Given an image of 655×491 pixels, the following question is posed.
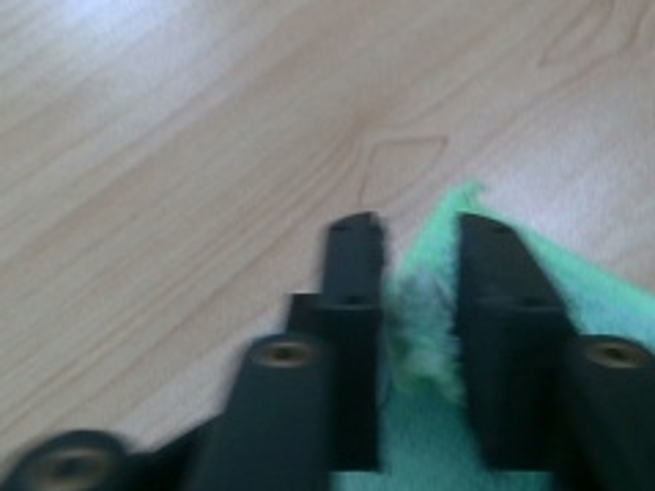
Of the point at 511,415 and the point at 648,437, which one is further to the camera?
the point at 511,415

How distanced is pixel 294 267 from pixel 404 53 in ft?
0.238

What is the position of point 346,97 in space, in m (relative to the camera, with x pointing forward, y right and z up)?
(0.167, 0.006, 0.041)

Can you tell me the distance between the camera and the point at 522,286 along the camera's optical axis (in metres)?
0.085

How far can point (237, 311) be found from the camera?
14.3 cm

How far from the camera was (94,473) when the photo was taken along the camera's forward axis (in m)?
0.062

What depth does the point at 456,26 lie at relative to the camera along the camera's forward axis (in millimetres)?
175

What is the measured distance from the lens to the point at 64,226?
15.8cm

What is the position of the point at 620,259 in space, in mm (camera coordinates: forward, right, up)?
(138, 71, -3)

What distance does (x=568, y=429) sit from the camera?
0.073m

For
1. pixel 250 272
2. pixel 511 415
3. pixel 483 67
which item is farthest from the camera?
pixel 483 67

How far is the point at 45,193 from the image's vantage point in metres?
0.164

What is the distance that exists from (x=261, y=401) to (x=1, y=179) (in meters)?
0.131

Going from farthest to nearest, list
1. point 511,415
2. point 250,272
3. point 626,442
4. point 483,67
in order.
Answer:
point 483,67 → point 250,272 → point 511,415 → point 626,442

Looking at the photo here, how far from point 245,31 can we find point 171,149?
0.146 ft

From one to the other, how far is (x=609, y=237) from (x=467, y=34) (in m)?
0.073

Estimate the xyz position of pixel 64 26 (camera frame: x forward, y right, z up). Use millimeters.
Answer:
(189, -79, 66)

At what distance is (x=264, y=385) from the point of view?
7.1 cm

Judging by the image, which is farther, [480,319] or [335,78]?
[335,78]

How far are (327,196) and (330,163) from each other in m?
0.010

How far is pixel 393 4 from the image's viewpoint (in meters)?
0.181

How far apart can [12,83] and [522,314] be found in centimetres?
16.6

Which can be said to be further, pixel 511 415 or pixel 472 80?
pixel 472 80
